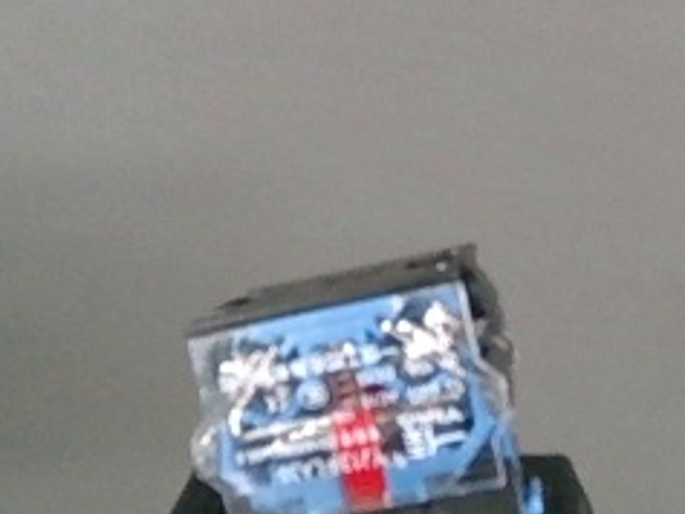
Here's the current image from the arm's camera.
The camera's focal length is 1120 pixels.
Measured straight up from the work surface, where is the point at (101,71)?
roughly 0.0cm
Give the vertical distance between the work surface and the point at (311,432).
roughly 27.4cm
